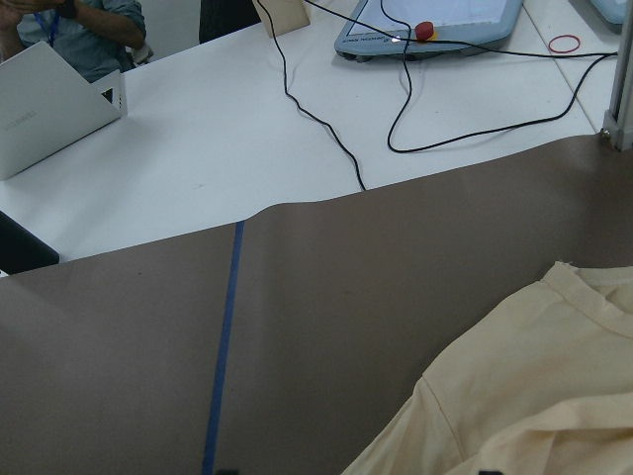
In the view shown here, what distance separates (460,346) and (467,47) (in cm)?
52.7

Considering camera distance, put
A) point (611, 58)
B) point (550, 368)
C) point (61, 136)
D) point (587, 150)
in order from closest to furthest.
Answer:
point (550, 368), point (587, 150), point (611, 58), point (61, 136)

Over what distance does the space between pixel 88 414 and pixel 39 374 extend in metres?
0.096

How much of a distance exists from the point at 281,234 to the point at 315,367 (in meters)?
0.155

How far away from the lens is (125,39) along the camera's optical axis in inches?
58.54

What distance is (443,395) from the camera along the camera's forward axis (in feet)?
1.024

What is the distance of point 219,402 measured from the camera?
0.389 metres

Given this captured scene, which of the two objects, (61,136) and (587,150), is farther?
(61,136)

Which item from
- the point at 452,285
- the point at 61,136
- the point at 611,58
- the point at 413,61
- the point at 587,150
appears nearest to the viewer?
the point at 452,285

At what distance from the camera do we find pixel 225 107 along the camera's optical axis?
878 millimetres

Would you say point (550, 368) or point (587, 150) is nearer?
point (550, 368)

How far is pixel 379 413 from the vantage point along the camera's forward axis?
33.7 cm

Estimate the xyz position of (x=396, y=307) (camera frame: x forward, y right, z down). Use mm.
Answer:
(384, 66, 60)

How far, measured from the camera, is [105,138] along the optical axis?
96.9cm

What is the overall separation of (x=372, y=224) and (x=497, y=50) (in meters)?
0.428

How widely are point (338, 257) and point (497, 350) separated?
0.546 feet

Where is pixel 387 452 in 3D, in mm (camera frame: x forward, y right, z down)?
(301, 46, 143)

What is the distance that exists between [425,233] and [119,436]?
1.076 ft

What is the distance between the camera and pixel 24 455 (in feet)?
1.398

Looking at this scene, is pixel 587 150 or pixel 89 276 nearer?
pixel 587 150

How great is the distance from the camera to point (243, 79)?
0.915m

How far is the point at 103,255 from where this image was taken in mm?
563

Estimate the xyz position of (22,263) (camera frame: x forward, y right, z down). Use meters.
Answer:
(0.715, -0.463, 0.043)
